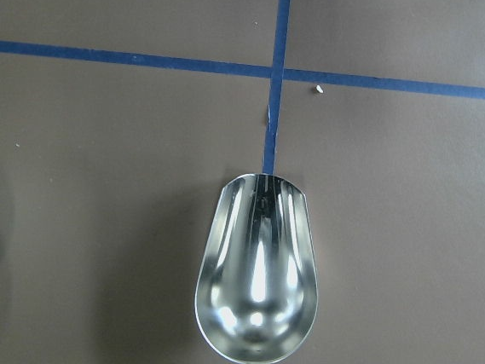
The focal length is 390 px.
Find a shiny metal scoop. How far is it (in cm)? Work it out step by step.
Location: (256, 295)
Edge pixels: (200, 268), (314, 268)
Apparent span = 314 - 200 = 114 px
True span ≈ 9.4 cm
Distance from the camera = focal length * true span / apparent span = 390 * 9.4 / 114 = 32.2 cm
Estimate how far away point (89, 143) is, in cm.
33.7
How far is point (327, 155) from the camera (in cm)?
34.6
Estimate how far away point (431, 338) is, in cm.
35.4
